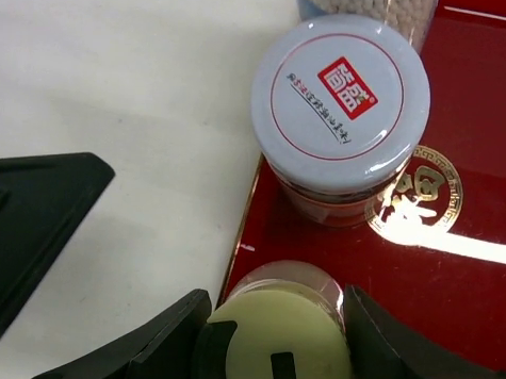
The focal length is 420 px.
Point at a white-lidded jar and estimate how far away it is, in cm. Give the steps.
Position in the image: (342, 93)
Endpoints: (259, 67), (409, 159)
Size in the image = sqrt((409 - 259)^2 + (159 - 67)^2) = 176 px
Real size ≈ 6.0 cm
Depth = focal length * real size / size in the image = 420 * 6.0 / 176 = 14.3 cm
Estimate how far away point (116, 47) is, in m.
0.262
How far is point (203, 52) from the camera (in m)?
0.255
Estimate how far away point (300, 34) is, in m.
0.144
